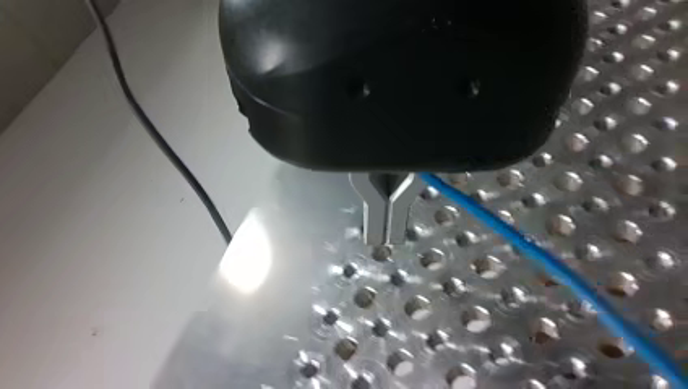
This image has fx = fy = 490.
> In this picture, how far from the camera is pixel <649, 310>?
147 mm
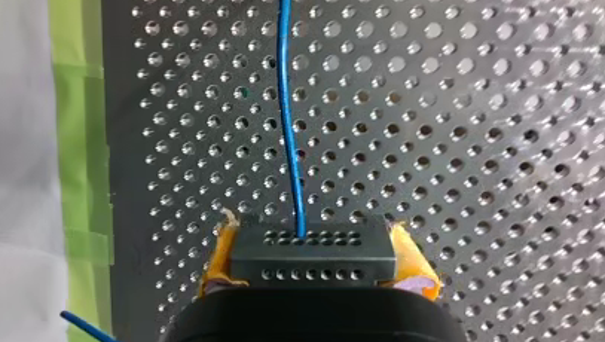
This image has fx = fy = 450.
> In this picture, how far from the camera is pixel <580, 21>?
249 mm
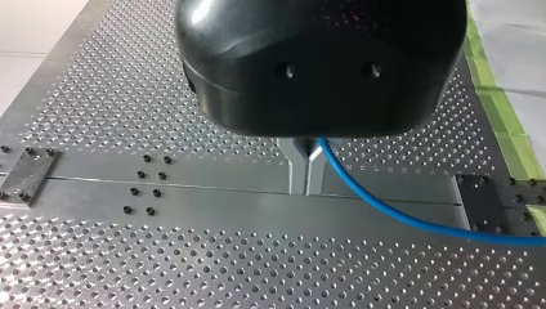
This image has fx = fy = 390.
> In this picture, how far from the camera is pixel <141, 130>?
613 mm
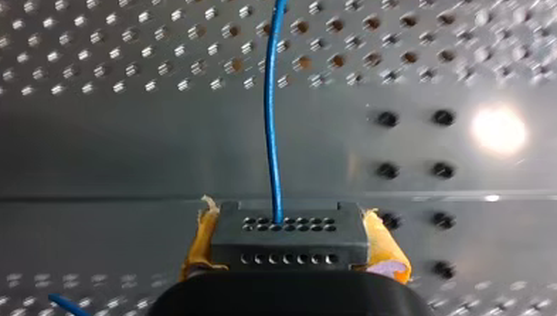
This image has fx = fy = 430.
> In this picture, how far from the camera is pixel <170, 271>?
271 mm
